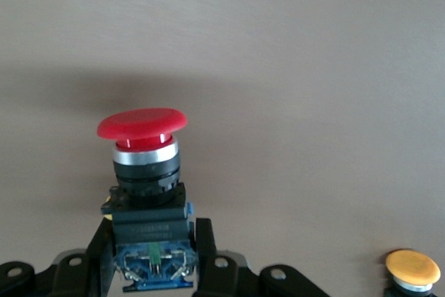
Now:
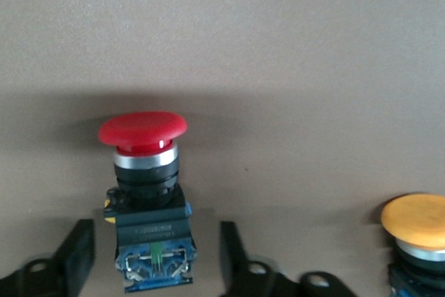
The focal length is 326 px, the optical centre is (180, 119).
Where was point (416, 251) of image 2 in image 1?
[403, 284]
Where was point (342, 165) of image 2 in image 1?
[367, 229]
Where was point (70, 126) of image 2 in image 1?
[222, 193]
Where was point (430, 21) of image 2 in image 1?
[431, 155]
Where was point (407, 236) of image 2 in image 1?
[399, 275]
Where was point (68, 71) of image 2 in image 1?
[227, 163]
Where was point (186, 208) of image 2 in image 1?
moved
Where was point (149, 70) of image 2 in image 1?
[272, 167]
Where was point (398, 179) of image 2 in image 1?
[398, 240]
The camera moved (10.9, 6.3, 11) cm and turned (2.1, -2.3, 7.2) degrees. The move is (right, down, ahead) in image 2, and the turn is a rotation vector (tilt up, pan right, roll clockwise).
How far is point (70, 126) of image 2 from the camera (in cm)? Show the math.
In image 1: (222, 193)
Lens distortion: small
With the camera's turn undone = (222, 193) rotated by (-2.1, 2.3, -7.2) degrees = (246, 199)
Disparity in x = 246 − 70 = 176 px
Pixels from centre = 246 − 180 = 66 px
Depth = (focal length × move right − pixels from centre × move ahead) ÷ disparity = (326 × 10.9 − 66 × 11) ÷ 176 = (3553.4 − 726) ÷ 176 = 2827.4 ÷ 176 = 16.1 cm
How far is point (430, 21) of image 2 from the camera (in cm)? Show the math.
In image 1: (431, 155)
Lens distortion: small
With the camera's turn undone = (431, 155) rotated by (-2.1, 2.3, -7.2) degrees = (457, 135)
Disparity in y = 135 − 21 = 114 px
Pixels from centre = 135 − 119 = 16 px
Depth = (focal length × move down − pixels from centre × move ahead) ÷ disparity = (326 × 6.3 − 16 × 11) ÷ 114 = (2053.8 − 176) ÷ 114 = 1877.8 ÷ 114 = 16.5 cm
